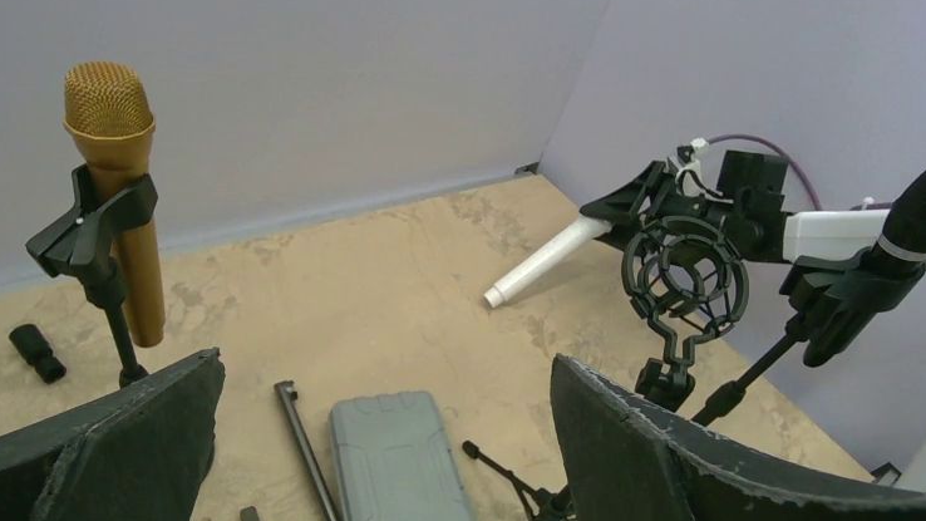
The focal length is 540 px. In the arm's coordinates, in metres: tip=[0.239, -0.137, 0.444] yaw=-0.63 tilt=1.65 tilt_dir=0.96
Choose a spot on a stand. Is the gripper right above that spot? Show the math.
Stand: pixel (69, 247)
Spot straight below the gripper: below the picture
Error right in the picture ~ -0.177 m
Error up in the picture ~ 0.149 m
Picture right, in the arm's axes = (cos(yaw), sin(yaw)) = (cos(-0.63), sin(-0.63)) = (0.808, -0.589)
Picture up, in the arm's axes = (-sin(yaw), cos(yaw)) = (0.589, 0.808)
Move = error right * picture right + error up * picture up = -0.177 * (0.808, -0.589) + 0.149 * (0.589, 0.808) = (-0.055, 0.225) m
Target = tip + move = (0.239, -0.137) + (-0.055, 0.225) = (0.184, 0.088) m
Length of the move = sqrt((-0.055)**2 + 0.225**2) = 0.232 m
Lined up (within 0.02 m)? 0.232 >= 0.02, so no
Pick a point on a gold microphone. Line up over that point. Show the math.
Gold microphone: pixel (109, 124)
Spot straight below the gripper: below the picture
Error right in the picture ~ -0.161 m
Error up in the picture ~ 0.195 m
Picture right, in the arm's axes = (cos(yaw), sin(yaw)) = (cos(-0.63), sin(-0.63)) = (0.808, -0.589)
Picture up, in the arm's axes = (-sin(yaw), cos(yaw)) = (0.589, 0.808)
Move = error right * picture right + error up * picture up = -0.161 * (0.808, -0.589) + 0.195 * (0.589, 0.808) = (-0.015, 0.252) m
Target = tip + move = (0.239, -0.137) + (-0.015, 0.252) = (0.224, 0.115) m
Length of the move = sqrt((-0.015)**2 + 0.252**2) = 0.252 m
Lined up to begin with (within 0.02 m)? 0.252 >= 0.02, so no
